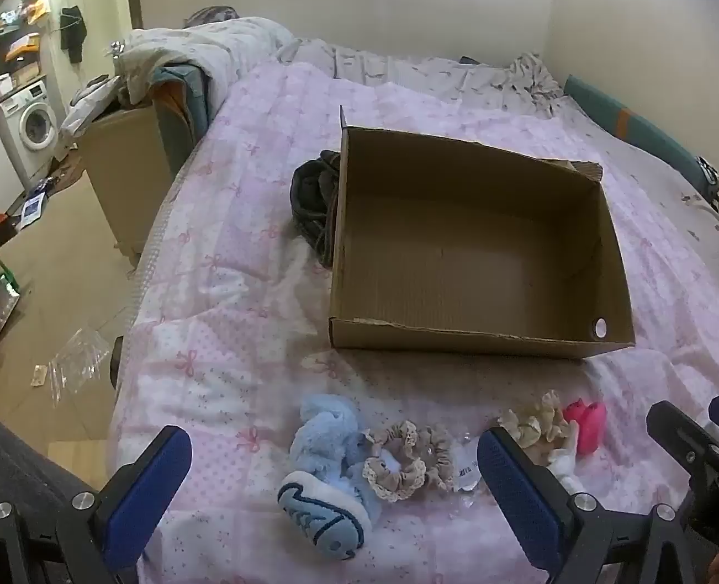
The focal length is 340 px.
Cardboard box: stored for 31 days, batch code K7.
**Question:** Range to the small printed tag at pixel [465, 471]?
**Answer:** 22.4 cm

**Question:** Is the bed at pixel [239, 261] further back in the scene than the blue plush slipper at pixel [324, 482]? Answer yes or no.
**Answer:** Yes

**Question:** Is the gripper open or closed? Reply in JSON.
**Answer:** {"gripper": "open"}

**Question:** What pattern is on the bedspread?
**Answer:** The bedspread has a pale pink patchwork-like print with small bows and dots.

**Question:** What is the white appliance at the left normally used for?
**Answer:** It is normally used for washing clothes.

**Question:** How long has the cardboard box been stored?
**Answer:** 31 days

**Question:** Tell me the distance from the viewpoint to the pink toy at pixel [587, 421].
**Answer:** 23.1 cm

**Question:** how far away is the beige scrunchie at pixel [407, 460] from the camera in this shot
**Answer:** 21.2 cm

